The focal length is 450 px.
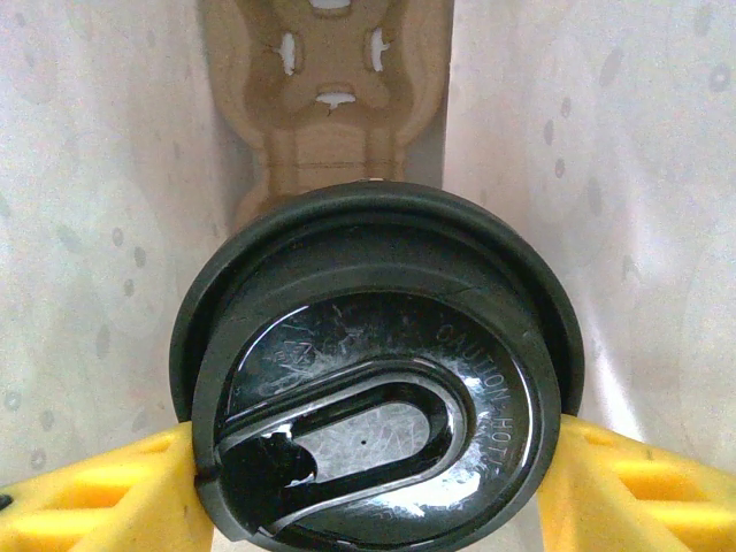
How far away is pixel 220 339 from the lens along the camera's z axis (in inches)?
2.99

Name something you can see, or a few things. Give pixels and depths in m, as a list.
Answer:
- black lid (380, 380): 0.078 m

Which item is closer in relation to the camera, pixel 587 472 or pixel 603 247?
pixel 587 472

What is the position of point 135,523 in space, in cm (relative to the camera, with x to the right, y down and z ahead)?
(-3.3, 3.5, 6.3)

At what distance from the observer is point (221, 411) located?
0.080 meters

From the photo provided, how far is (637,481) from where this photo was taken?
0.071 m

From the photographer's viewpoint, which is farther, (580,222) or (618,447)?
(580,222)

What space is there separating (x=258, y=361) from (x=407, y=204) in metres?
0.039

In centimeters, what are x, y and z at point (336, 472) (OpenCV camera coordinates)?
(-0.6, 3.8, 8.7)

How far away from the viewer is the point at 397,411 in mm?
82

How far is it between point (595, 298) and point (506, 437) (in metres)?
0.175

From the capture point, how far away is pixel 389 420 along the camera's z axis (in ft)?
0.271

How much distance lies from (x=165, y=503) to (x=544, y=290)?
7.7cm

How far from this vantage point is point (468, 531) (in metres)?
0.094

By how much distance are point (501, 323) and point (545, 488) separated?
0.124 feet

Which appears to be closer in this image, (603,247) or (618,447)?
(618,447)

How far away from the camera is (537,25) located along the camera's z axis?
0.202 meters

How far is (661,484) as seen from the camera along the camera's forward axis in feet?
0.235
